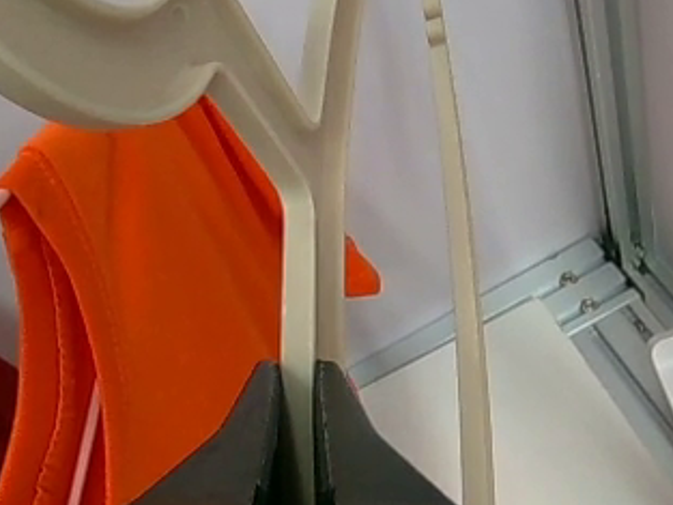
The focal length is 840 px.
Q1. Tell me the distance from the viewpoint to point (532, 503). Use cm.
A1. ~56.5 cm

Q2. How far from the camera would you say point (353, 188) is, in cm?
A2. ~55.4 cm

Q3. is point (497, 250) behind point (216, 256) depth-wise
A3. Yep

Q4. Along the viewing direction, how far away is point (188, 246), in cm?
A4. ~34.4 cm

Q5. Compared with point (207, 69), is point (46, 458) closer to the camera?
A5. Nope

